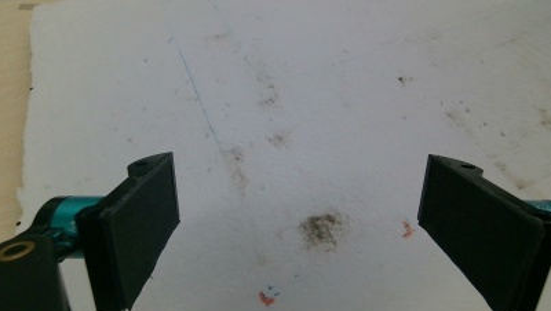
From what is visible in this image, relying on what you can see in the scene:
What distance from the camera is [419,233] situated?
0.623ft

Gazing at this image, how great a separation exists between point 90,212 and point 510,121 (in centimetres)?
29.3

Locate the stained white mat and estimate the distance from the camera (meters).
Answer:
[307,113], 0.243 meters

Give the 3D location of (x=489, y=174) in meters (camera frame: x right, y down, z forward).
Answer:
(0.153, 0.013, 0.216)

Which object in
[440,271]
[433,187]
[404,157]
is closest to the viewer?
[433,187]

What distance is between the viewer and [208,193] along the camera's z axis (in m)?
0.202

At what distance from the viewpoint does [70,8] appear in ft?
1.050

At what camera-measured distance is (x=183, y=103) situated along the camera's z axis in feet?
0.807

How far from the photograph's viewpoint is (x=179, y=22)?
308 mm

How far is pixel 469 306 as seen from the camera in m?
0.167

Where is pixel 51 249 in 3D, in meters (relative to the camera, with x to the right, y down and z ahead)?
(-0.047, 0.020, 0.061)

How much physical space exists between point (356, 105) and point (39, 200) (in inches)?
9.52

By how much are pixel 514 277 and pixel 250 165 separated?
0.544 ft

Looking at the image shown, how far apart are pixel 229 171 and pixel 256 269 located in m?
0.070

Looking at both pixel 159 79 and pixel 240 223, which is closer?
pixel 240 223

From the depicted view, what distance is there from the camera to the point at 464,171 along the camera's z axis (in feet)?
0.279

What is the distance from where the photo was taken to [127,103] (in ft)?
0.803
